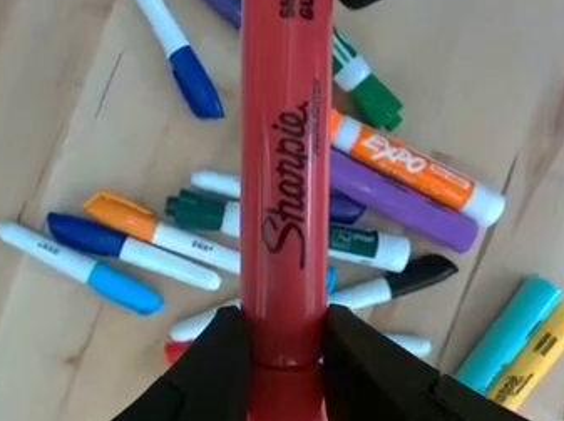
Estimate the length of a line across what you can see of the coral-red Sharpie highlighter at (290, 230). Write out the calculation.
Real size ≈ 1.6 cm
Endpoints: (242, 230), (327, 231)
Apparent size = √((327 − 242)² + (231 − 230)²) = 85 px
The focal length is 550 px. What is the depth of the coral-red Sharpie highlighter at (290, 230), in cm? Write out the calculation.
Distance from the camera = focal length × real size / apparent size = 550 × 1.6 / 85 = 10.4 cm
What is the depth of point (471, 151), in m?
0.284
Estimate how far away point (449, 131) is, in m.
0.282
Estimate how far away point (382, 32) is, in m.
0.277
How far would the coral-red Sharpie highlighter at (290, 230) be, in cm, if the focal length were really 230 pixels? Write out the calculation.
Distance from the camera = focal length × real size / apparent size = 230 × 1.6 / 85 = 4.3 cm
